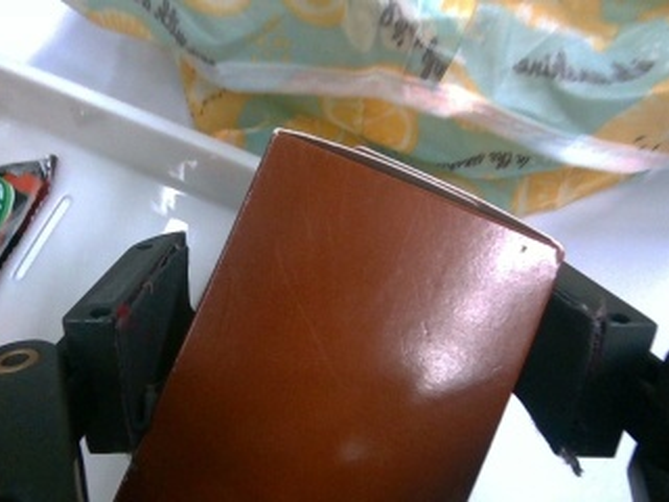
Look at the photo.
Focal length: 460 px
Judging by eye, the spot at pixel <212, 446> is 3 inches from the camera.
The depth of the spot at pixel <239, 350> is 3 inches.
Between the spot at pixel <300, 99> and the spot at pixel <571, 149>, the distance is 3 inches.
The spot at pixel <469, 72> is at a depth of 4 inches.
Of the spot at pixel <297, 141> and the spot at pixel <571, 149>, the more distant from the viewpoint is the spot at pixel <571, 149>.
